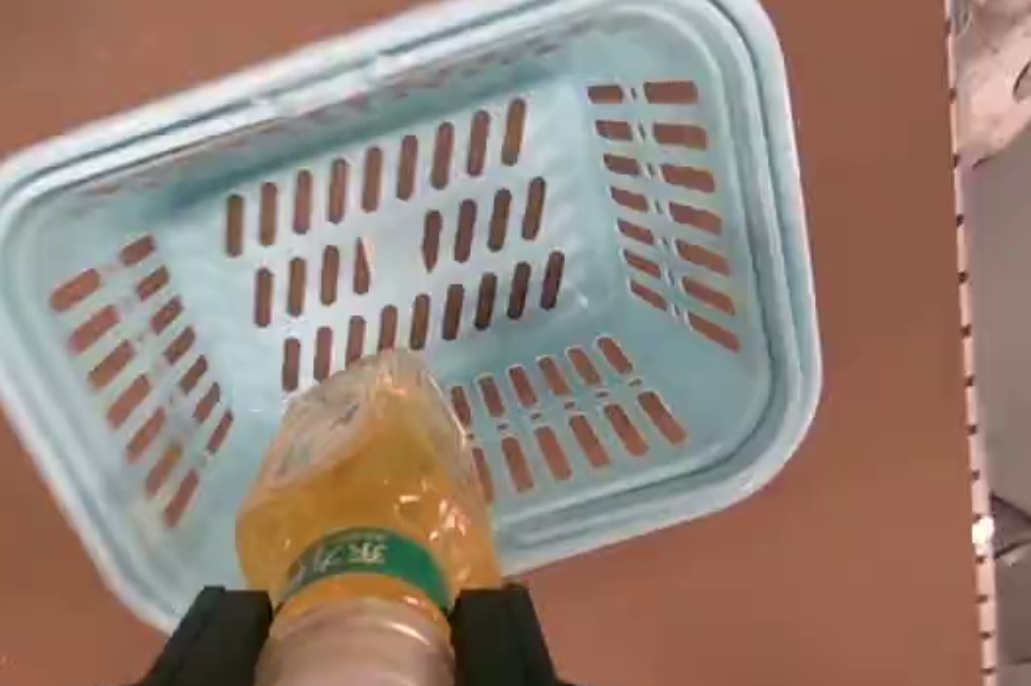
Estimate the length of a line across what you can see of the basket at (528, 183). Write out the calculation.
Real span ≈ 32.2 cm
Opposite edges: (20, 433), (797, 184)
Span in the image = √((797 − 20)² + (433 − 184)²) = 816 px
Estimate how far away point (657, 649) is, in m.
0.60
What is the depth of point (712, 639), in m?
0.60
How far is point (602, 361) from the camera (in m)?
0.45
